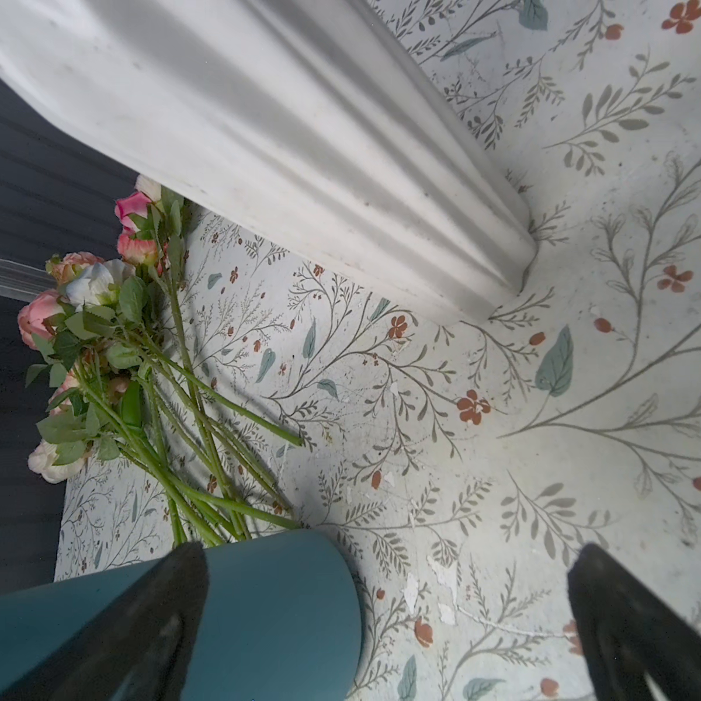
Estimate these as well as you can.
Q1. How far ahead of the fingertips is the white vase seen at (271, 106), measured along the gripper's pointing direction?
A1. 5.3 centimetres

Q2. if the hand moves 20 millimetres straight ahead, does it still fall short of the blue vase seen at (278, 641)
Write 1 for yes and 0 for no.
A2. 1

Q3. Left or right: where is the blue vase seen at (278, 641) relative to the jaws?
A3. left

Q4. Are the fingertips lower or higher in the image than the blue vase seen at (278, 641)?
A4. higher

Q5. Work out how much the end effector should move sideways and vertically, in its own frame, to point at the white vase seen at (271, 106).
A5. left 2.8 centimetres, up 9.3 centimetres

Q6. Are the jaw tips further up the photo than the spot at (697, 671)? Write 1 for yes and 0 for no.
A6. 1

